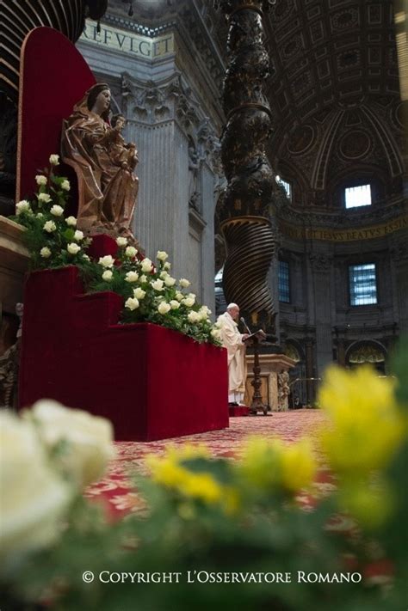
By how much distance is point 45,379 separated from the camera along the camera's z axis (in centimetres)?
341

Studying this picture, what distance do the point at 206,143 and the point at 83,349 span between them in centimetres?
1133

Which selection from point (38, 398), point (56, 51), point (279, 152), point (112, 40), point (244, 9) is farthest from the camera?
point (279, 152)

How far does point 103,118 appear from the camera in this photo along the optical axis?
15.8ft

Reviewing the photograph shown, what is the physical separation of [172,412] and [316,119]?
24137 millimetres

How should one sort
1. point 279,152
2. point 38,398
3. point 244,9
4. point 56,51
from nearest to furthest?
point 38,398, point 56,51, point 244,9, point 279,152

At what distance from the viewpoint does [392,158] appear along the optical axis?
25.4 metres

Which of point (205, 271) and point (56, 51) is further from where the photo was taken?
point (205, 271)

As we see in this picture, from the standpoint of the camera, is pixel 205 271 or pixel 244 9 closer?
pixel 244 9

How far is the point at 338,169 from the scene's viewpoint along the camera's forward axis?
26.4 m

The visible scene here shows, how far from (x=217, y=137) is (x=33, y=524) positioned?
1536 centimetres

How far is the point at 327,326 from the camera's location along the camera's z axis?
24.8 m

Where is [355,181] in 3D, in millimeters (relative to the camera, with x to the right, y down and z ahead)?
(6978, -5726, 26406)

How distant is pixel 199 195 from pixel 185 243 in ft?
7.07

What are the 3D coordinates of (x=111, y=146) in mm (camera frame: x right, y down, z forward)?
(-744, -1280, 4594)

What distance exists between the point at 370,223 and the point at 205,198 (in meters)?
13.6

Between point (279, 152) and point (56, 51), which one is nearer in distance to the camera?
point (56, 51)

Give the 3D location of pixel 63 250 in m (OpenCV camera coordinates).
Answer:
(-0.88, -0.35, 3.58)

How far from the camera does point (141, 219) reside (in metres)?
11.3

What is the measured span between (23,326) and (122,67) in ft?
31.3

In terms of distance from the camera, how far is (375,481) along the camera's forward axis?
42cm

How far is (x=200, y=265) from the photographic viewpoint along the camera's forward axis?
13562 millimetres

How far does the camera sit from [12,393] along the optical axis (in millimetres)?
3656
